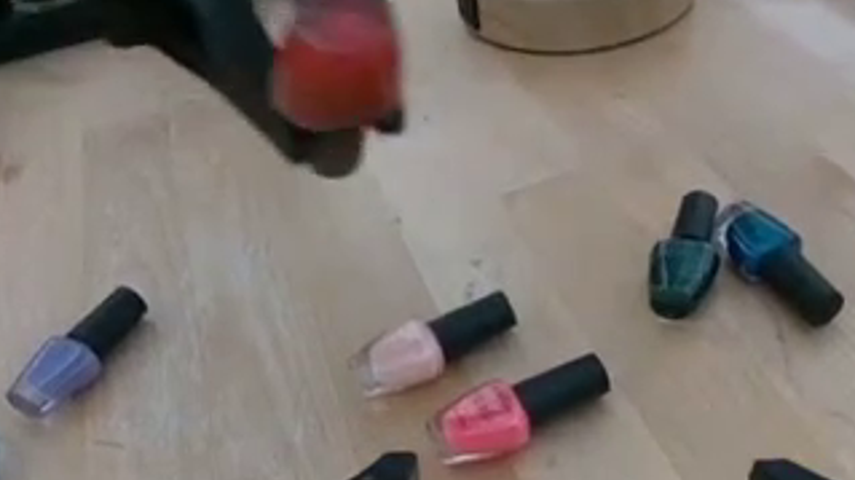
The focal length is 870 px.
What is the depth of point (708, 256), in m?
0.33
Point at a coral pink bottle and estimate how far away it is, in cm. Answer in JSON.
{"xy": [483, 427], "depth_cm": 28.1}
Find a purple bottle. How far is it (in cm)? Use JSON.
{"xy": [62, 371], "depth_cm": 32.3}
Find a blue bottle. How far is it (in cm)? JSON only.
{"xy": [759, 242], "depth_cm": 32.7}
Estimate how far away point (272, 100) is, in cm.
16.5
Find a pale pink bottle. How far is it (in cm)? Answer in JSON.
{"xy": [400, 360], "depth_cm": 30.7}
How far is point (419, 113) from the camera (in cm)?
45.3
